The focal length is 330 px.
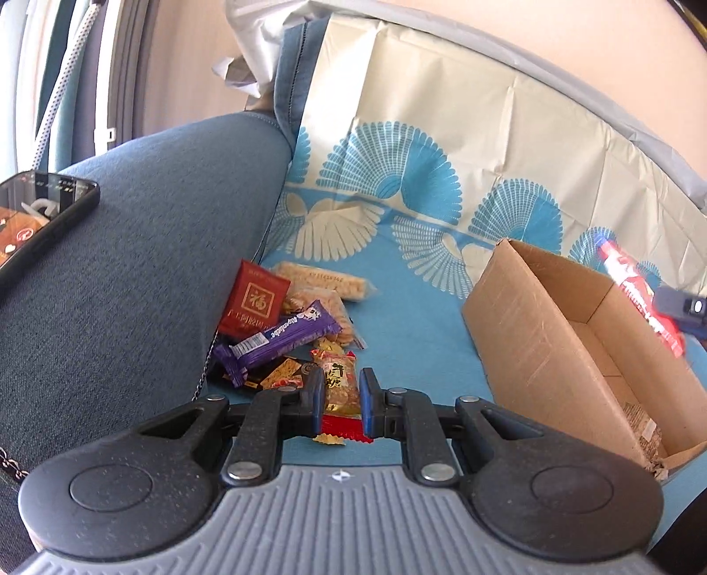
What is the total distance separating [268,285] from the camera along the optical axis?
12.67 inches

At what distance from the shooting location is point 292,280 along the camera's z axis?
15.23 inches

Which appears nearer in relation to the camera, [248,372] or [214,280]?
[214,280]

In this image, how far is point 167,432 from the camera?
0.247ft

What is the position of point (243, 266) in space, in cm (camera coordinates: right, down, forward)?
(-10.0, -2.9, 31.3)

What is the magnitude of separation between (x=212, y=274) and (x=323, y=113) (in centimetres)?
42.5

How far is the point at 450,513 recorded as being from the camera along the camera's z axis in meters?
0.048

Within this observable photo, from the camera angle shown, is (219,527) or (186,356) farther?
(186,356)

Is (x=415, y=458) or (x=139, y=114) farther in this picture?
(x=139, y=114)

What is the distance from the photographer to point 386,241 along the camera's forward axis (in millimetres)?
536

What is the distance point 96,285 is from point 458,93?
0.665m

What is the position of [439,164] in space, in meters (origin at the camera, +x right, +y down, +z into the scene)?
(0.178, -0.247, 0.565)

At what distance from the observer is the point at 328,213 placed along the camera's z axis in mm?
498

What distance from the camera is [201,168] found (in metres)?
0.262

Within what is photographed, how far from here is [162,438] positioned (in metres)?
0.065

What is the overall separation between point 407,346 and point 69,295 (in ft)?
1.129

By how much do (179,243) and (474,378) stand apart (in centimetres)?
34.2
